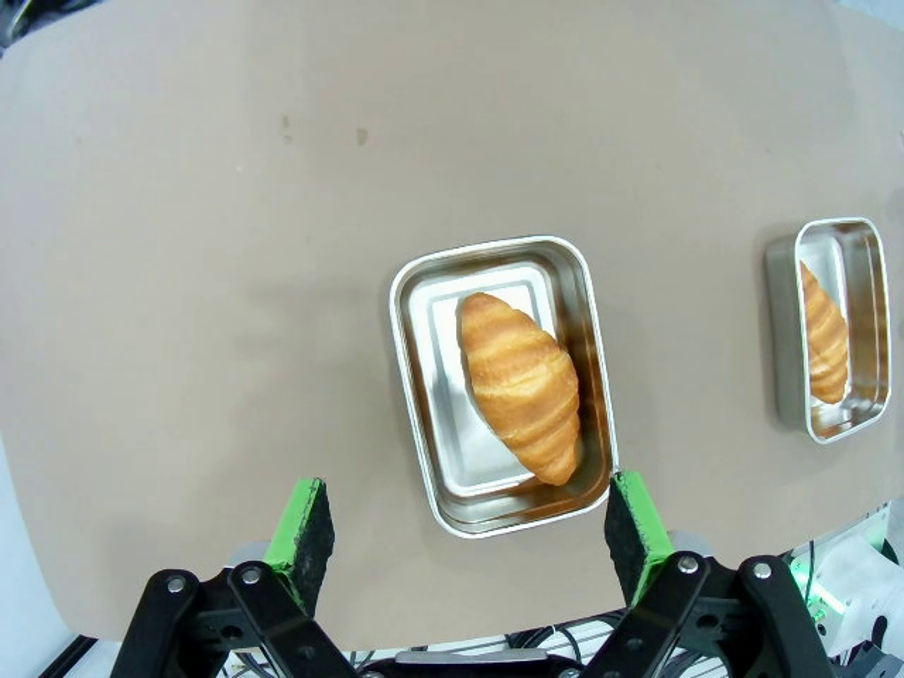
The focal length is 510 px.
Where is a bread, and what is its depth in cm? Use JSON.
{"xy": [523, 375], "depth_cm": 32.1}
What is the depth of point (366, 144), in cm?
34.9
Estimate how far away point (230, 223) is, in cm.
34.5
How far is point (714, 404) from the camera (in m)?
0.387
